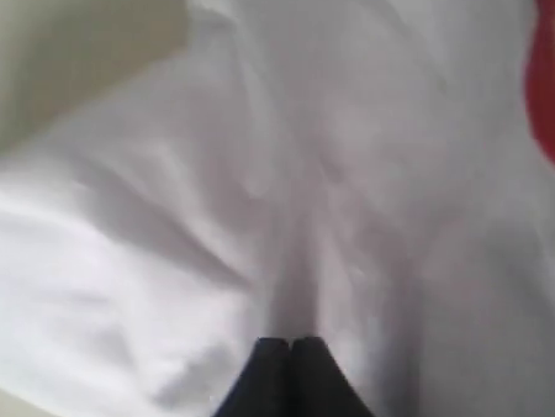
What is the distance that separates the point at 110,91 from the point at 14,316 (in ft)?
0.209

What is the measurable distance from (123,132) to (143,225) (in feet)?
0.074

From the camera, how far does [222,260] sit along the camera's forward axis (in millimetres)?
143

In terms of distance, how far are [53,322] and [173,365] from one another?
0.111ft

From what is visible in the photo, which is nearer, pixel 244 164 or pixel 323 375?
pixel 323 375

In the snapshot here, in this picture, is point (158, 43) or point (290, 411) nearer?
point (290, 411)

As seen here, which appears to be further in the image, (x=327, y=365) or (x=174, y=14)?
(x=174, y=14)

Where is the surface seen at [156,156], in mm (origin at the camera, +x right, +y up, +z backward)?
(-29, 12, -144)

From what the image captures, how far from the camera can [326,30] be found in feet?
0.447

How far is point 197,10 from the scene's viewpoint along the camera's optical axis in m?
0.141

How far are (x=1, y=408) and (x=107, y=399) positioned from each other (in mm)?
48

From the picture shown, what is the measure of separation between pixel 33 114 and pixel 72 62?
0.061 ft

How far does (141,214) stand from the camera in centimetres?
14.4

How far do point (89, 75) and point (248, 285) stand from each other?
2.63 inches

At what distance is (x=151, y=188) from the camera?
0.144m

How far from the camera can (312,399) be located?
0.299 feet

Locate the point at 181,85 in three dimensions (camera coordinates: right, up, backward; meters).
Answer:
(-0.022, 0.029, -0.142)

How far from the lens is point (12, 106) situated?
0.164m

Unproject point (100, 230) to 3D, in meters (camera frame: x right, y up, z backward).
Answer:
(-0.042, -0.005, -0.144)

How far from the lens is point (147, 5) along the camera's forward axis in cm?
14.5

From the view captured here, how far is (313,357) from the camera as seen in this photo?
106mm
